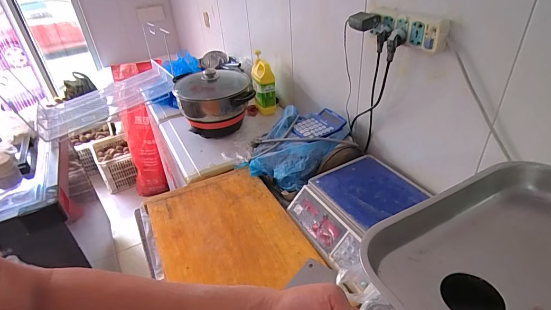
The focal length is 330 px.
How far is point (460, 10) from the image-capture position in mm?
695

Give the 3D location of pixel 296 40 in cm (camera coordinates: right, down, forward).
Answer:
(8.4, -46.3, 134.3)

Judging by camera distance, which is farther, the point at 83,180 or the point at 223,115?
the point at 83,180

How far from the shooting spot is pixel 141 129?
2115mm

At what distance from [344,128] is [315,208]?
29.4 cm

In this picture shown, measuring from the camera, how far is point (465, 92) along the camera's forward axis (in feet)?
2.452

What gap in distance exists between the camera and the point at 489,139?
70.7cm

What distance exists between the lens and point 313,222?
0.893 m

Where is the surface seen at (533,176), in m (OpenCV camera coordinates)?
(0.345, 0.029, 0.449)

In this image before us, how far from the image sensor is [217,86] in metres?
1.284

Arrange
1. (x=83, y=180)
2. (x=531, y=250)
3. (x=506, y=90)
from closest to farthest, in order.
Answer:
(x=531, y=250)
(x=506, y=90)
(x=83, y=180)

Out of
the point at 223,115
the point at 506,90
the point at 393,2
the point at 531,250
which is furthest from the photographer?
the point at 223,115

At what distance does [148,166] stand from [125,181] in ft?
1.000

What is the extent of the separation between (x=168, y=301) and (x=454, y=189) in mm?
362

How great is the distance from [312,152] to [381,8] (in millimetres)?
422

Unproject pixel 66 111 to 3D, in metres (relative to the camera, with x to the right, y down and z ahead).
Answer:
(-1.130, -0.236, 1.745)

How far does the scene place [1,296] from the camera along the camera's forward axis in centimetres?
30.8

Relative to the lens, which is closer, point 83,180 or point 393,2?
point 393,2

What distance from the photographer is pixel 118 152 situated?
2427 mm

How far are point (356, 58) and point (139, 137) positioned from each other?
5.428ft

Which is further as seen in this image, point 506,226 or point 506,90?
point 506,90

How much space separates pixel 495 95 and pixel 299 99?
2.637ft

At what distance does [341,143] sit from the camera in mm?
1019
